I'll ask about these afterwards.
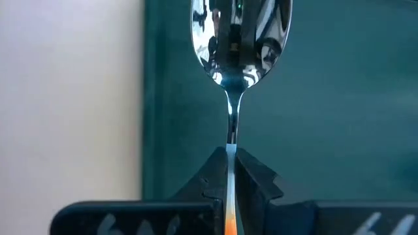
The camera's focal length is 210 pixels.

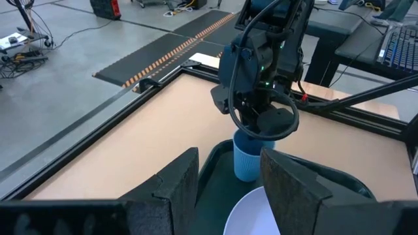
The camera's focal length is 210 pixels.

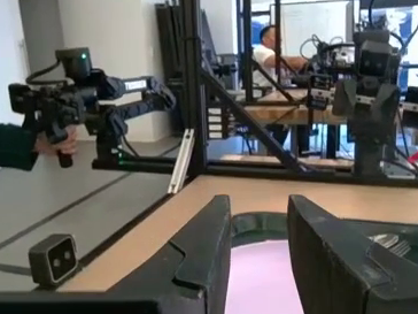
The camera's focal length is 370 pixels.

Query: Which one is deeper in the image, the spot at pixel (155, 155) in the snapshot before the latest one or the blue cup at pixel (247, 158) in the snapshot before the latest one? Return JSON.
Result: {"answer": "spot at pixel (155, 155) in the snapshot before the latest one"}
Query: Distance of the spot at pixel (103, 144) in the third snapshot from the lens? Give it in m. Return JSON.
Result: {"answer_m": 0.946}
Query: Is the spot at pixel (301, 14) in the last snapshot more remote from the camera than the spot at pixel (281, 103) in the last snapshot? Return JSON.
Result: {"answer": true}
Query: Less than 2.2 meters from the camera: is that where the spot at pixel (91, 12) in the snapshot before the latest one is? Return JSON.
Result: {"answer": false}
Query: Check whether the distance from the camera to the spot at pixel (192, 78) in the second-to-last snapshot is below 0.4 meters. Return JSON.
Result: {"answer": false}
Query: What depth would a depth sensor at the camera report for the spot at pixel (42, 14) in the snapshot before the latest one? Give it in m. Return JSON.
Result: {"answer_m": 4.019}
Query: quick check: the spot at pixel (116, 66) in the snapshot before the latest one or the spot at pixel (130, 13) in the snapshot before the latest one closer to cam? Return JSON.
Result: {"answer": "spot at pixel (116, 66) in the snapshot before the latest one"}
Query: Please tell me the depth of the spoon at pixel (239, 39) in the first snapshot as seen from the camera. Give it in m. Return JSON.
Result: {"answer_m": 0.095}
